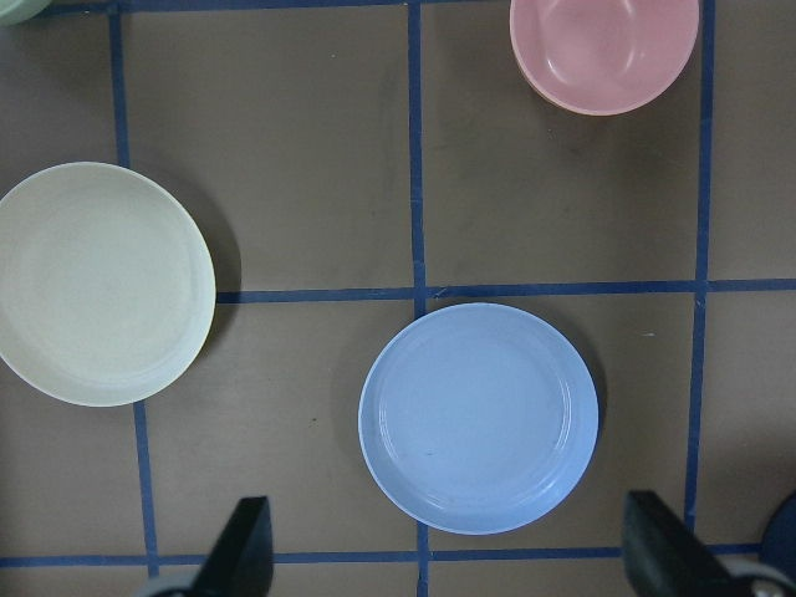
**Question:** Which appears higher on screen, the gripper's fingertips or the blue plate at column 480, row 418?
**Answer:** In the camera image, the blue plate at column 480, row 418 appears higher than the gripper's fingertips.

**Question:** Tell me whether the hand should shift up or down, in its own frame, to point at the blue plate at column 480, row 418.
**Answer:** Move the gripper down.

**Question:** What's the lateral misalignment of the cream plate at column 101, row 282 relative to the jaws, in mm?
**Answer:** Close to 266 mm left.

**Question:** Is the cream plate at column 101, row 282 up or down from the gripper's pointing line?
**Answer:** Go up.

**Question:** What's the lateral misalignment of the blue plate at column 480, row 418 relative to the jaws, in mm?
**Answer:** Close to 57 mm right.

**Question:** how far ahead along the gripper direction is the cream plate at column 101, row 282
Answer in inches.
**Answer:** 13.2 in or so.

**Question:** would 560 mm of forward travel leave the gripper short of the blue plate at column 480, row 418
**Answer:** no

